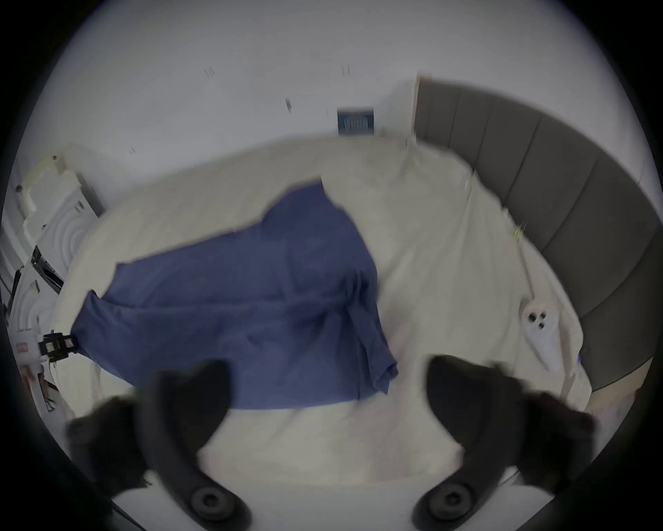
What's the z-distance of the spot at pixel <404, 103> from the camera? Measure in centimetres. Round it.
Looks like 69 cm.

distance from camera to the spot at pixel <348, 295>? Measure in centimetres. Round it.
It's 25 cm away.

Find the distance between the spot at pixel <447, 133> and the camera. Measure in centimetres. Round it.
49 cm, roughly.

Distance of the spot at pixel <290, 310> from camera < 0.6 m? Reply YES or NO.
YES.

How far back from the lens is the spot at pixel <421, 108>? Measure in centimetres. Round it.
Maybe 60 cm.

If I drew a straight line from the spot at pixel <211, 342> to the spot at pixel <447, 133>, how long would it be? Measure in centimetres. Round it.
The distance is about 84 cm.

